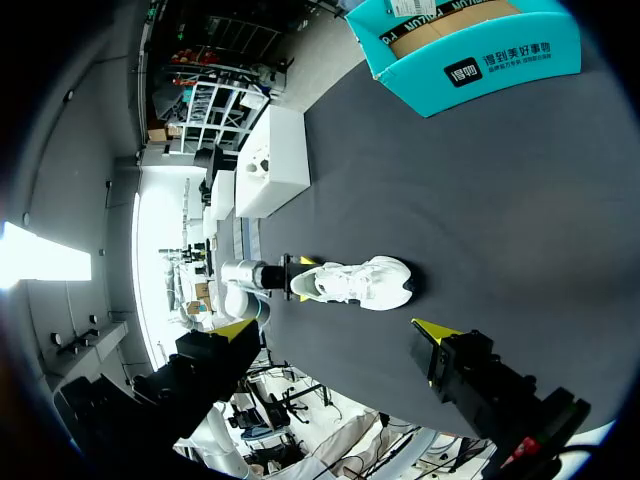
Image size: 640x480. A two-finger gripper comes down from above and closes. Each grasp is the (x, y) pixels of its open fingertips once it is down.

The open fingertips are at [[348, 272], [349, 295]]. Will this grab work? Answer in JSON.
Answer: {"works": false, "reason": "too_narrow"}

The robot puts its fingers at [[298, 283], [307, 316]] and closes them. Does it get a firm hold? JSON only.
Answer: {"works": false, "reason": "slips"}

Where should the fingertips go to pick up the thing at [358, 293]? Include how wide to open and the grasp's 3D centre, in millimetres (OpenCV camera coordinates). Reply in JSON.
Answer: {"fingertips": [[344, 261], [345, 304]], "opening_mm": 90, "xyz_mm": [20, 77, 424]}

